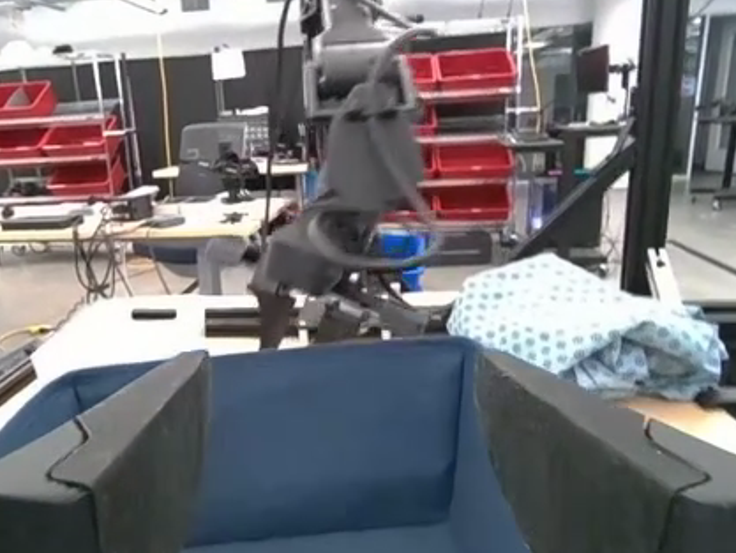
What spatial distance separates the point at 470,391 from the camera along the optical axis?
1.253ft

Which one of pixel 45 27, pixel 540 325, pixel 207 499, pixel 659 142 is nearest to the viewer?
pixel 207 499

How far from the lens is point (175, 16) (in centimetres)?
474.4

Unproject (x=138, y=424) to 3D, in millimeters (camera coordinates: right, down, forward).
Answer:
(-29, 19, 70)

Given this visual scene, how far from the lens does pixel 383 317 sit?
431mm

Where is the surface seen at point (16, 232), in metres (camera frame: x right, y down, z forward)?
(-1.360, -0.172, 2.054)

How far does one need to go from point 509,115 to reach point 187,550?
3869mm

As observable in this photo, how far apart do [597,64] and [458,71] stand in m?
0.865

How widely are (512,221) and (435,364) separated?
12.752 ft

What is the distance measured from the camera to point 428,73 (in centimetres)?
385.1

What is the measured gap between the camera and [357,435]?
1.280 feet

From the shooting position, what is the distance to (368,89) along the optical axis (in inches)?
15.21

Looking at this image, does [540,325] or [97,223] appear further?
[97,223]

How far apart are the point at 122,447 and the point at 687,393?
0.630m

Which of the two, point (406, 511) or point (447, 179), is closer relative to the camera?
point (406, 511)

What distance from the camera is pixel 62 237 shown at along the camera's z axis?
2004 mm

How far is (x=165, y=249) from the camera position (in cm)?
229.8

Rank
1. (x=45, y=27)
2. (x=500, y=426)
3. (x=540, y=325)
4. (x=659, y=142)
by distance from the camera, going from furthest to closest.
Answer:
1. (x=45, y=27)
2. (x=659, y=142)
3. (x=540, y=325)
4. (x=500, y=426)

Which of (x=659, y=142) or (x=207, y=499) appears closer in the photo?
(x=207, y=499)

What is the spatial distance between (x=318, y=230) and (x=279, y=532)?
0.212m

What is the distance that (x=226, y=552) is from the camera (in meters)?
0.375

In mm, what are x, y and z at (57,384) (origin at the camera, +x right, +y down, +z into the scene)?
(-191, 66, 329)

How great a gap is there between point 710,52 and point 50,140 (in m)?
5.533
